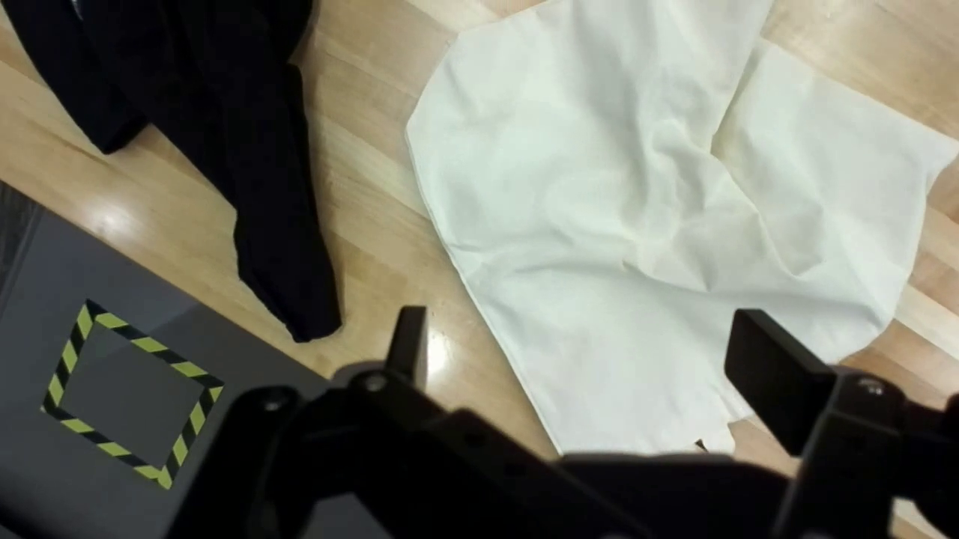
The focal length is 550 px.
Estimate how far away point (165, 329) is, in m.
1.57
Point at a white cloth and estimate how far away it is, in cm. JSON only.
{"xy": [667, 184], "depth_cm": 38.8}
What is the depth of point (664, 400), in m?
0.45
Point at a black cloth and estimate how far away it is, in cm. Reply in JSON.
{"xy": [184, 57], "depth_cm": 38.7}
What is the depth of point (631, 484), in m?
0.09
